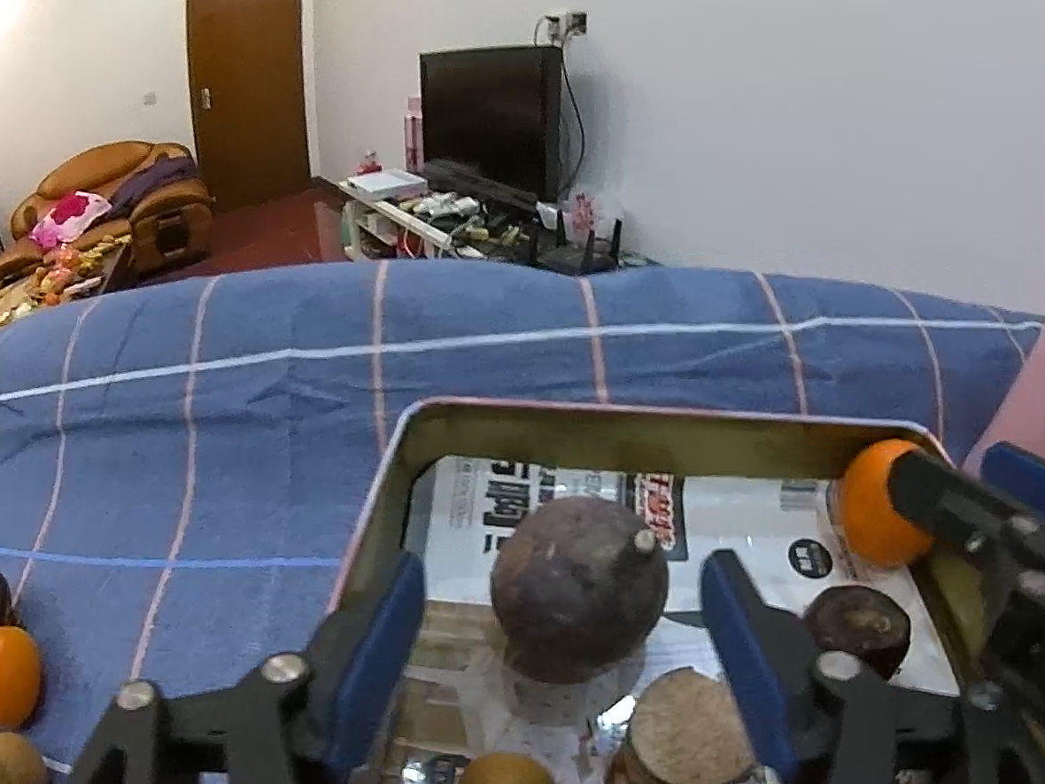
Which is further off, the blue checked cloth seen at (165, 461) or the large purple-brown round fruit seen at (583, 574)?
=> blue checked cloth
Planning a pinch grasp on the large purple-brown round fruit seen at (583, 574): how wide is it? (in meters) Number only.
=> 0.047
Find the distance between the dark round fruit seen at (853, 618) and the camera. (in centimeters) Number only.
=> 14.0
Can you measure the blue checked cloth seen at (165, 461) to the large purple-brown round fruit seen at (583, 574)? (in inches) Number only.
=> 7.5
